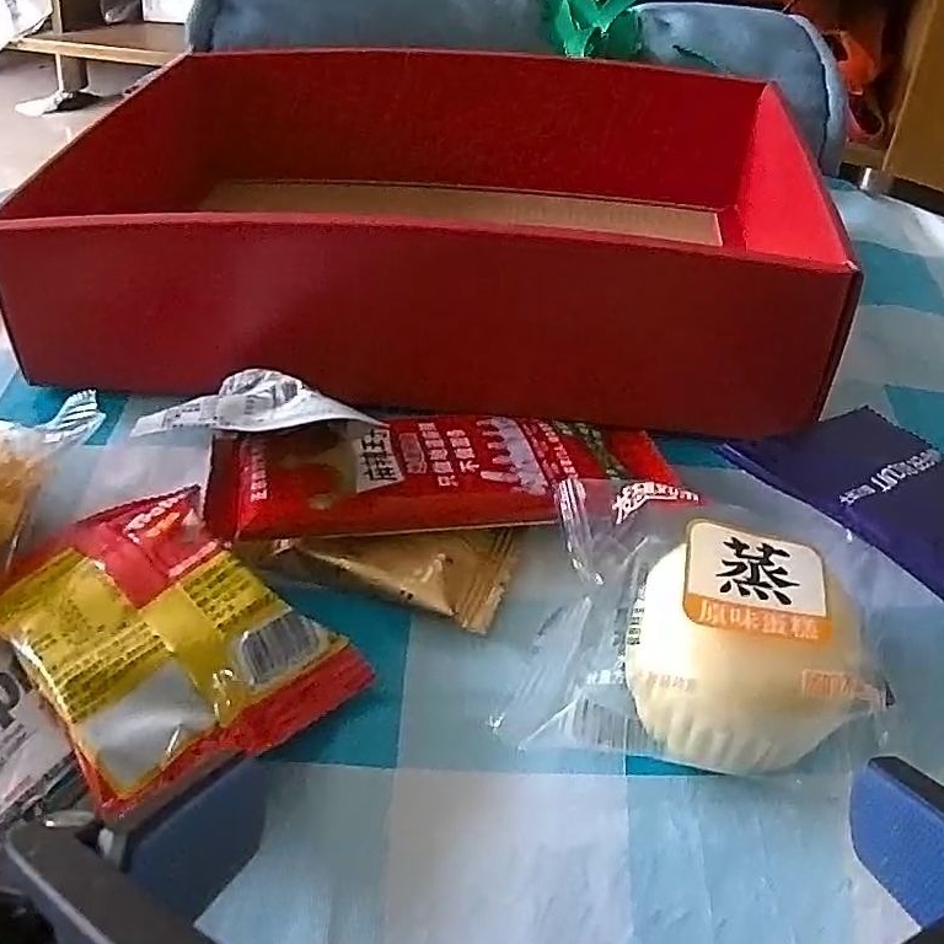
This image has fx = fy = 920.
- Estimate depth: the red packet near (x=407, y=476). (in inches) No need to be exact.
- Roughly 10 in.
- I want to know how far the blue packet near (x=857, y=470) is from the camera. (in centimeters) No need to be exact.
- Somewhere near 26 cm.
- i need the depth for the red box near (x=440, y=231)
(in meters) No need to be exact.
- That's 0.25 m.
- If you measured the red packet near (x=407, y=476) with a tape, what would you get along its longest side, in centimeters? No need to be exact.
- Approximately 14 cm.
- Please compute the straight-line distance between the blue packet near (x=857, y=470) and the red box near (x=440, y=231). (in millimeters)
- Around 141 mm.
